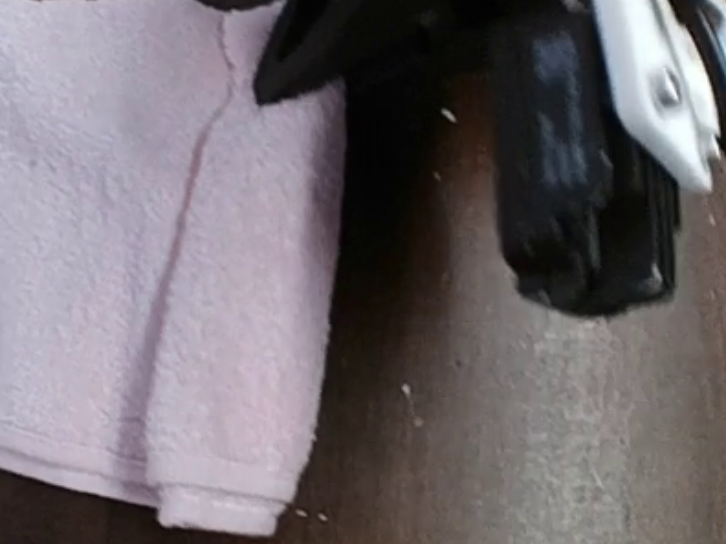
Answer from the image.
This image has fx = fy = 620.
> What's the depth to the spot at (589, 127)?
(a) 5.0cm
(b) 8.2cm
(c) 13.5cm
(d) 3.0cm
b
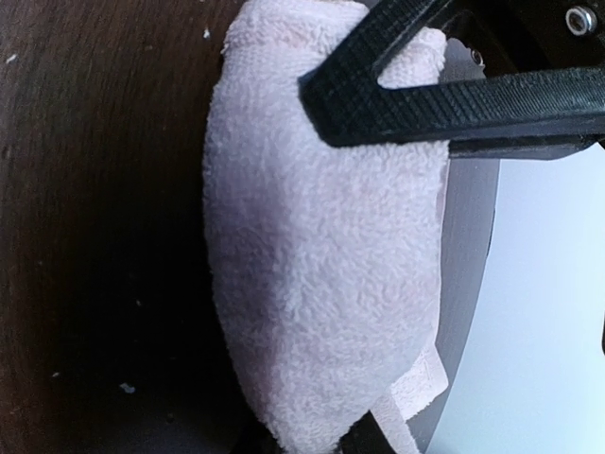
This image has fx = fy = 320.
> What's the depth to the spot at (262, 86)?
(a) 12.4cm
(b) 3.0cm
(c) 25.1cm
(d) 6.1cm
d
